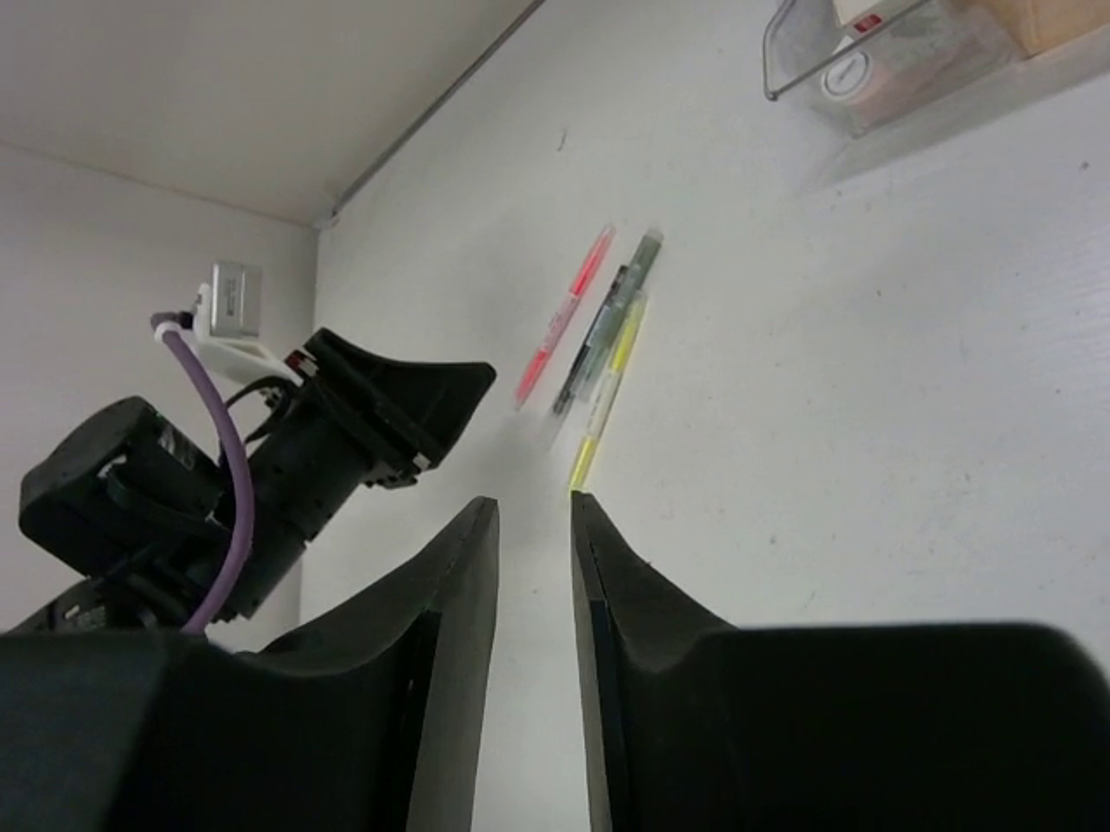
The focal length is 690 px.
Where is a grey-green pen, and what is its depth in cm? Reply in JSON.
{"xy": [646, 255], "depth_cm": 43.3}
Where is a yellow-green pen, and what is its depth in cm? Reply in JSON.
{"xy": [630, 330], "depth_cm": 44.0}
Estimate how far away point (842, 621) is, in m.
0.32
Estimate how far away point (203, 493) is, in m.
0.32
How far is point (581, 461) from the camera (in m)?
0.46
